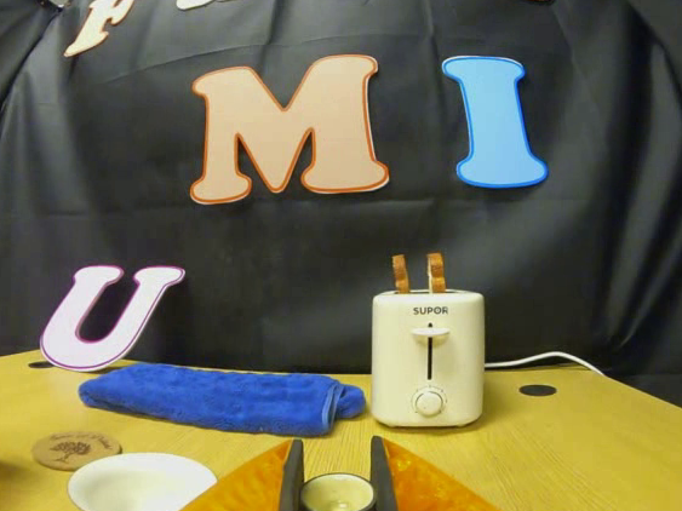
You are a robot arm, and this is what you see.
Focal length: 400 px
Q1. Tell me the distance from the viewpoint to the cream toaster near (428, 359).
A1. approximately 394 mm

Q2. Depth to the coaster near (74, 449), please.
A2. approximately 267 mm

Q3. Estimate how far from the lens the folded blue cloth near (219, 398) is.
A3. approximately 438 mm

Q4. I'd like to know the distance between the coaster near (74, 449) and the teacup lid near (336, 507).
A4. approximately 331 mm

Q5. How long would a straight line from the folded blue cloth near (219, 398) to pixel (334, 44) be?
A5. approximately 776 mm

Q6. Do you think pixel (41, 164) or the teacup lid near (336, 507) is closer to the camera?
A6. the teacup lid near (336, 507)

